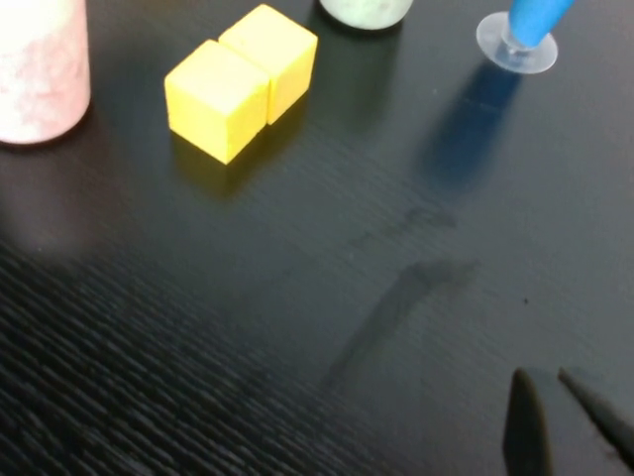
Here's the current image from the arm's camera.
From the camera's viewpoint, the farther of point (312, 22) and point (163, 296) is point (312, 22).
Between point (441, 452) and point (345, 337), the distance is 2.5 inches.
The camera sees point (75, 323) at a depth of 10.2 inches.
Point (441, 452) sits 10.3 inches from the camera.
